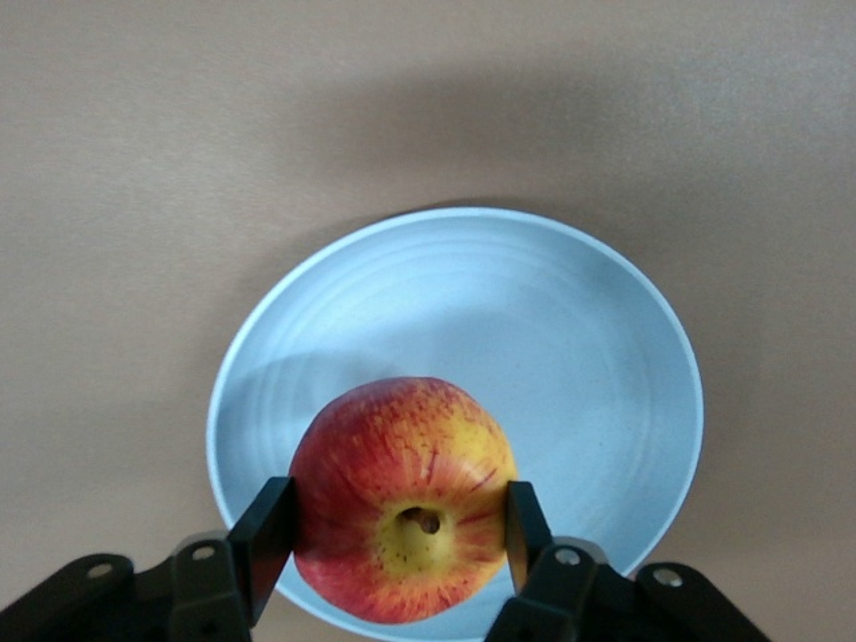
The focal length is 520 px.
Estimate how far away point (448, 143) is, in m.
0.20
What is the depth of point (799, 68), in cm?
19.7
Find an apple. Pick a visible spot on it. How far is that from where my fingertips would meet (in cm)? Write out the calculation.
Where the fingertips would meet: at (399, 522), depth ≈ 16.4 cm
Apple: at (403, 471), depth ≈ 14.1 cm
Ahead = object depth - fingertip depth = 14.1 - 16.4 = -2.3 cm
Right of the fingertips ≈ 0.2 cm
Down from the fingertips ≈ -2.3 cm
Total distance = √(ahead² + right² + down²) = √((-2.3)² + 0.2² + (-2.3)²) = 3.3 cm
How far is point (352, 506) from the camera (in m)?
0.14
